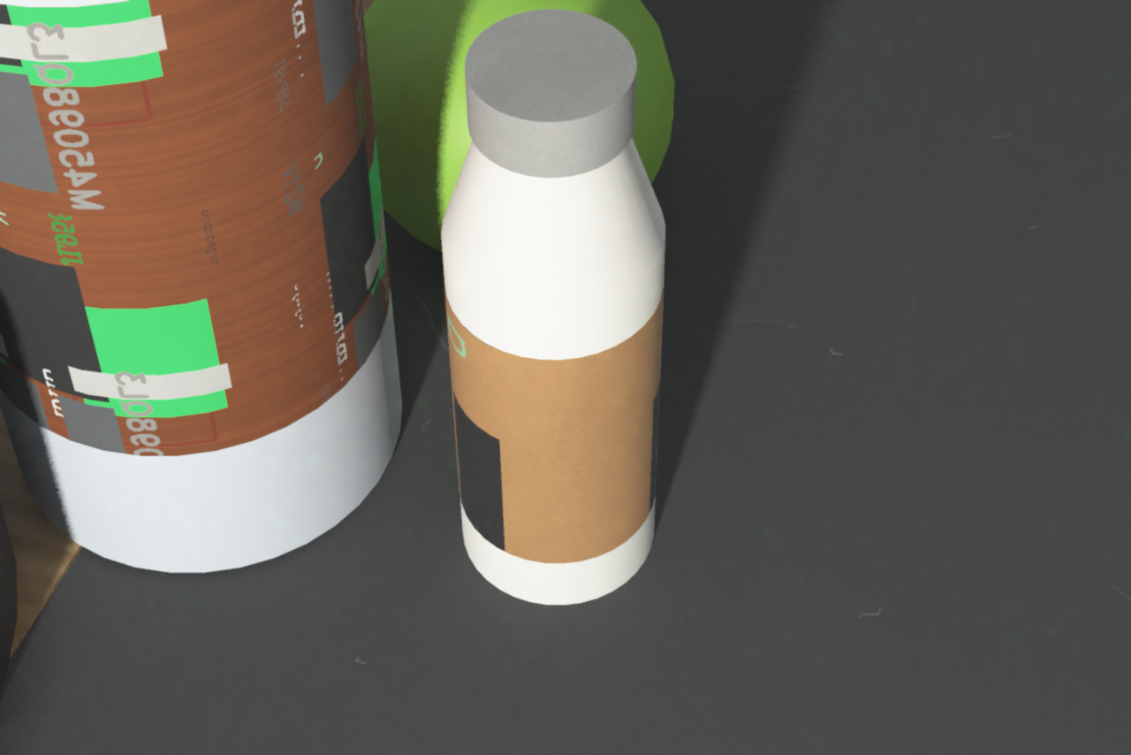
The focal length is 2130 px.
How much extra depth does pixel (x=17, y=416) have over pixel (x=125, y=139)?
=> About 0.077 meters.
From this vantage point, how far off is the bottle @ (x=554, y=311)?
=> Around 0.388 meters.
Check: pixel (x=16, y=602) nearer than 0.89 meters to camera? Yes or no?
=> Yes
